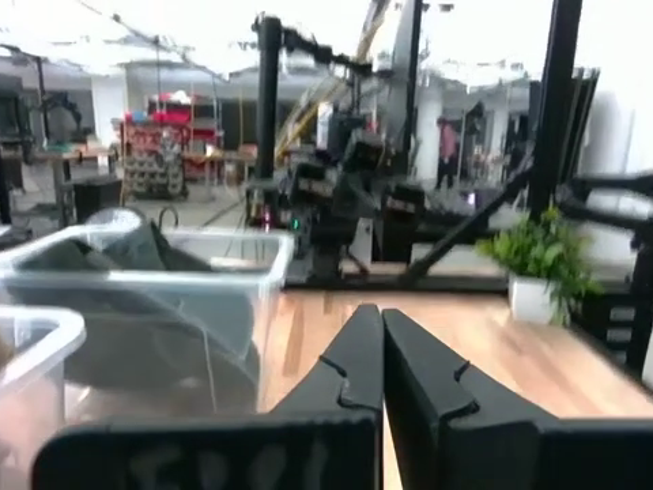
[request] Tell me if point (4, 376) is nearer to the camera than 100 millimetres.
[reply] no
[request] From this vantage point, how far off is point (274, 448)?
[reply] 3.6 centimetres
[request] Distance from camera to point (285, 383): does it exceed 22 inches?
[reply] no
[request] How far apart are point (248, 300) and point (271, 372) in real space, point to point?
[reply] 7.0 centimetres
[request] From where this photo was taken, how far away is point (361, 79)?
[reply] 62.4 centimetres
